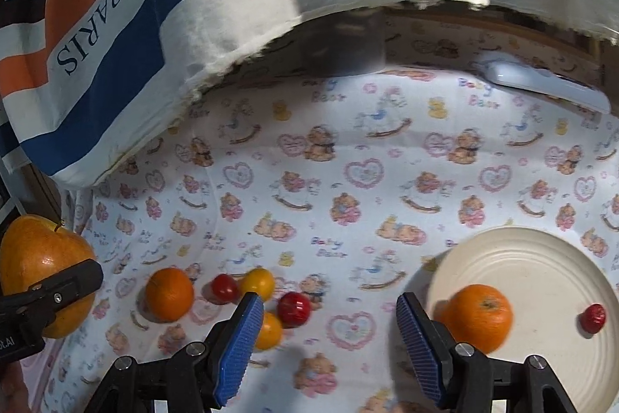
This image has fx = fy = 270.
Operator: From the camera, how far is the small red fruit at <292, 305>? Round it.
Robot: Approximately 19 centimetres.
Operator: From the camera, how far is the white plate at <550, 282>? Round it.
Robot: Approximately 17 centimetres.
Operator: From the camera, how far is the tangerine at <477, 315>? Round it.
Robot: Approximately 14 centimetres.
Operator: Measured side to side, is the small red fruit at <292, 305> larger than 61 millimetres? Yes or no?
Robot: No.
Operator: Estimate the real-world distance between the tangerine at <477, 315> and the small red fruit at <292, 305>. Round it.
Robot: Approximately 13 centimetres.
